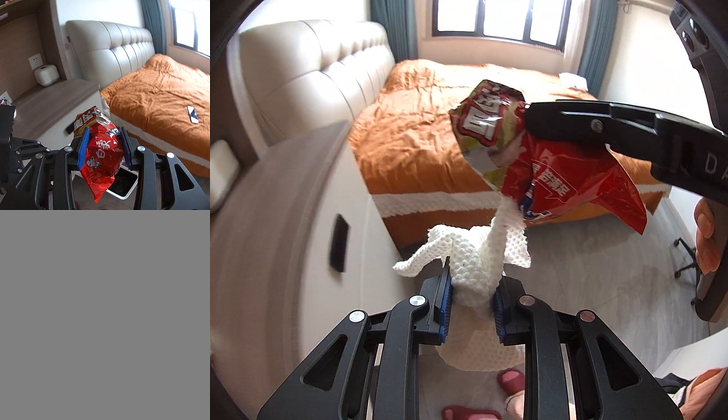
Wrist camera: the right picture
the crumpled white paper towel near <478, 255> distance from point <462, 212> - 62.2 cm
further back: point <462, 212> or the crumpled white paper towel near <478, 255> - point <462, 212>
point <335, 91> or point <460, 67> farther away - point <460, 67>
depth at point <489, 303> - 9.0 cm
point <455, 363> depth estimate - 9.8 cm
